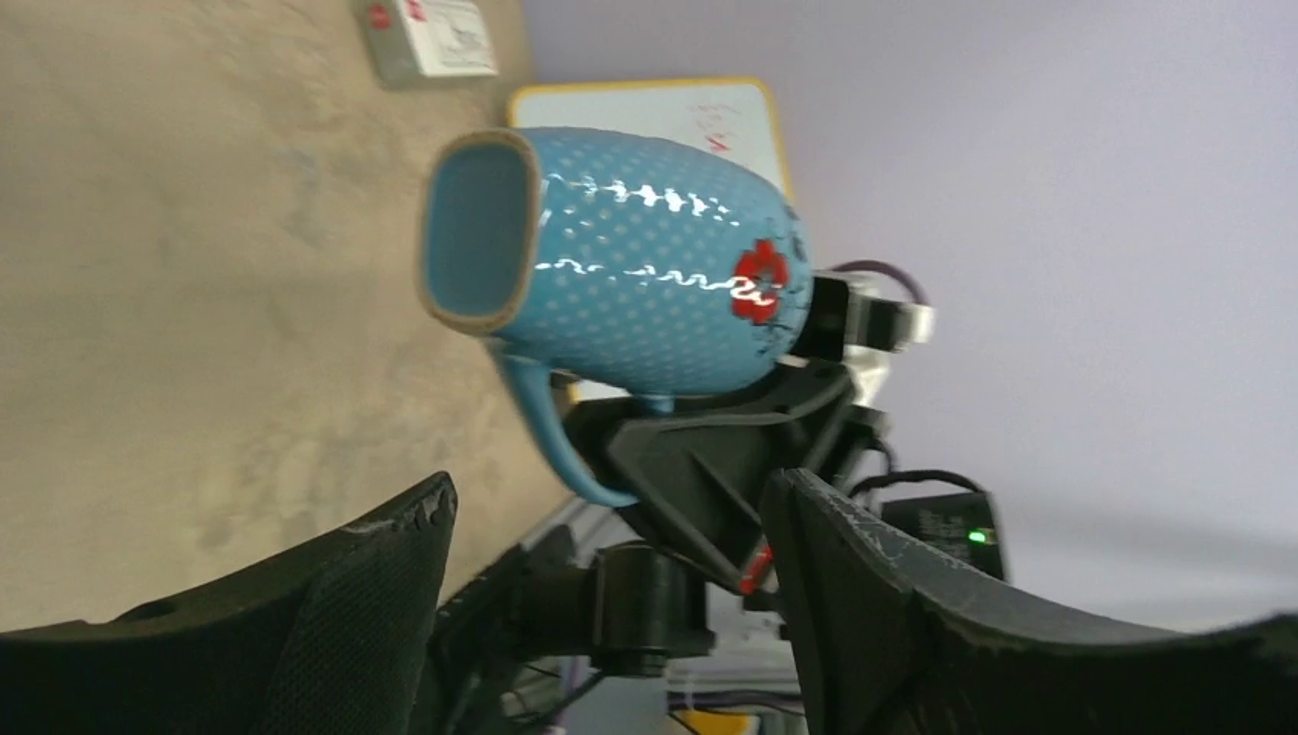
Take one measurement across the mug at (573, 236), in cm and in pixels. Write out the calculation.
Actual span ≈ 10.8 cm
Opposite edges: (473, 133), (724, 391)
Span in pixels = √((724 - 473)² + (391 - 133)²) = 360 px
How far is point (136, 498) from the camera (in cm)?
26.5
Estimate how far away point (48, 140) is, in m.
0.253
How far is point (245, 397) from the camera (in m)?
0.318
